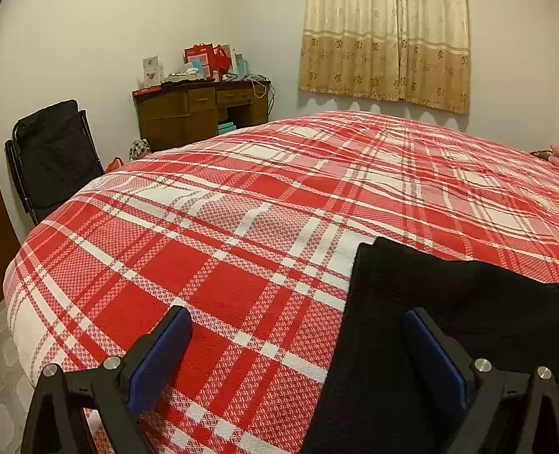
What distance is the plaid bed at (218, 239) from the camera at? 15.6 cm
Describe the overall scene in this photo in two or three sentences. The photo shows a room with a large bed covered in a red and white plaid cloth, with a piece of black fabric lying on it. Behind it are a wooden desk with items on top, a black folded chair against the wall, and a patterned beige curtain. Dark gripper fingers with blue pads are visible at the bottom of the view.
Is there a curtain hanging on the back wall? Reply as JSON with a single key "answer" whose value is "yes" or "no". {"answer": "yes"}
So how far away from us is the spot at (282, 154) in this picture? 32.0 cm
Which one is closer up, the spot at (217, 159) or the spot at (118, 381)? the spot at (118, 381)
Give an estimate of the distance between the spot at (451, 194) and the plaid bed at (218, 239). 27.7 cm
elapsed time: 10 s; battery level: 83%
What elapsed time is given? The elapsed time given is 10 s.
